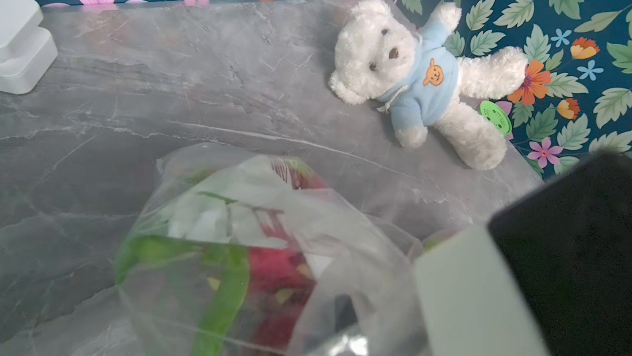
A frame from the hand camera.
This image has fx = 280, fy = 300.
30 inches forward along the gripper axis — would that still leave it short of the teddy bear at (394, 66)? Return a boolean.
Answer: false
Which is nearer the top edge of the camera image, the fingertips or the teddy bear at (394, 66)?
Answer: the teddy bear at (394, 66)
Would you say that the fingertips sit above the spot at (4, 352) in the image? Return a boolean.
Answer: true
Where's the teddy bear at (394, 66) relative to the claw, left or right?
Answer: right
